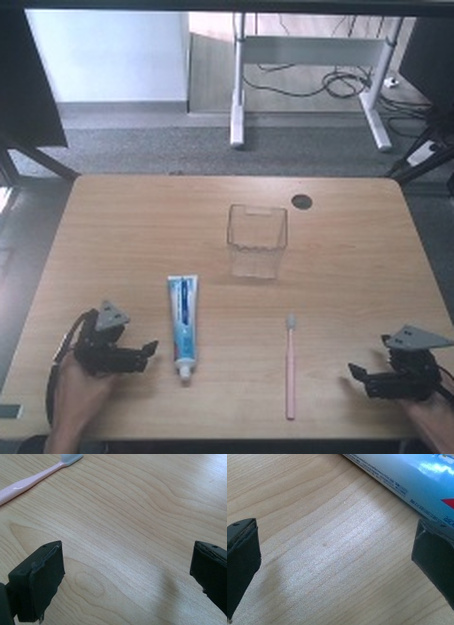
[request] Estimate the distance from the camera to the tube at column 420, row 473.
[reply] 12.0cm.
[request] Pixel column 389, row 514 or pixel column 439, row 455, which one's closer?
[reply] It looks like pixel column 439, row 455 is nearer.
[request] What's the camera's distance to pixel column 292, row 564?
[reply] Pixel column 292, row 564 sits about 12.0cm away.
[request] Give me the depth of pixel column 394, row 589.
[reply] Looks like 12.1cm.
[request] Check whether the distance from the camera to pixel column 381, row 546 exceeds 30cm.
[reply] No.
